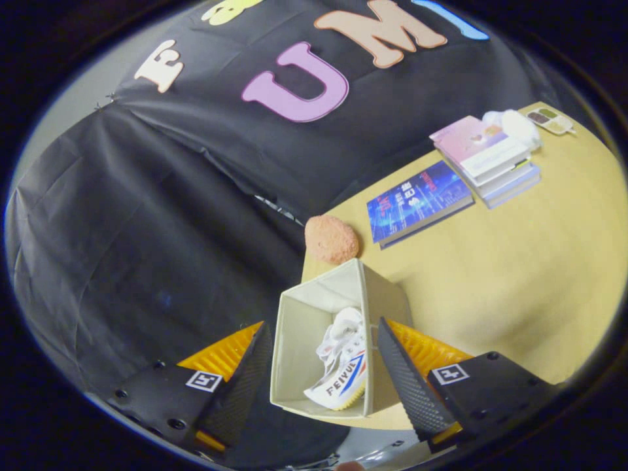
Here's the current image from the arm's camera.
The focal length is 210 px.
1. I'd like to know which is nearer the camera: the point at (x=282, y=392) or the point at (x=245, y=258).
the point at (x=282, y=392)
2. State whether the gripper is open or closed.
Open
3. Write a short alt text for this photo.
A gripper reaches toward a tabletop with various items, in front of a black cloth decorated with colorful letters.
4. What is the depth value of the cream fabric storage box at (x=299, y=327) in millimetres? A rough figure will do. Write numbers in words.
three hundred eighty-eight millimetres
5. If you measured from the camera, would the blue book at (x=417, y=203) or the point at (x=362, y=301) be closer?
the point at (x=362, y=301)
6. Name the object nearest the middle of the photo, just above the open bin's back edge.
A rough, round orange-brown lump
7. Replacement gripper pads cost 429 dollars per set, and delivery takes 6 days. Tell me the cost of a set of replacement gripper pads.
A set of replacement gripper pads costs 429 dollars.
